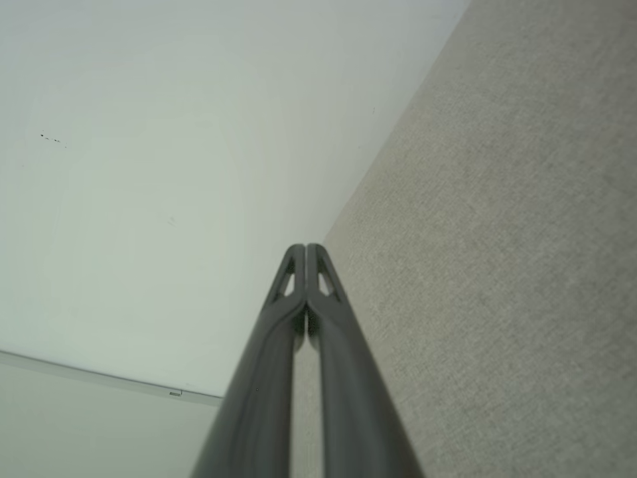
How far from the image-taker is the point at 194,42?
19.53 inches

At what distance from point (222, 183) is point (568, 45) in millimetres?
553

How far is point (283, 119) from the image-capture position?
0.570 m

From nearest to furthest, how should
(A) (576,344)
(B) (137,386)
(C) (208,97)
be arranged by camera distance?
(A) (576,344)
(C) (208,97)
(B) (137,386)

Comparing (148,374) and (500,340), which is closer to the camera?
(500,340)

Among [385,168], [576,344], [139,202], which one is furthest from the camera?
[139,202]

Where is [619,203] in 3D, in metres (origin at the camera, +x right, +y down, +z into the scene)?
(0.130, -0.015, 0.142)

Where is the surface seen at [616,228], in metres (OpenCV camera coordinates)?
(0.127, -0.005, 0.140)

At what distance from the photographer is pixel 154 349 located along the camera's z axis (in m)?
0.898

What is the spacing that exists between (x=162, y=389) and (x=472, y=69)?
1150 mm

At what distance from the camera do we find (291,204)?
26.07 inches

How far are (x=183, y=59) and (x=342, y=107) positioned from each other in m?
0.273

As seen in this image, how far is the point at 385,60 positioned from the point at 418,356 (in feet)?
1.598

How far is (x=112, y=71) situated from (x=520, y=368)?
648 millimetres

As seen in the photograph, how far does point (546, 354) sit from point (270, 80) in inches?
20.95

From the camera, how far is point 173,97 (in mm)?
537

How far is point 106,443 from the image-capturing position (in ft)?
2.820

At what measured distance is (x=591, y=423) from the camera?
0.413ft

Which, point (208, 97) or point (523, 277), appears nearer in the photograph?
point (523, 277)

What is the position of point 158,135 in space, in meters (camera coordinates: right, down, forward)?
(-0.289, -0.187, 0.570)

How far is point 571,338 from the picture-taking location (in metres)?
0.141

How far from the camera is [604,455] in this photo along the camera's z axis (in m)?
0.120

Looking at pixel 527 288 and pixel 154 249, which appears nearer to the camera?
pixel 527 288
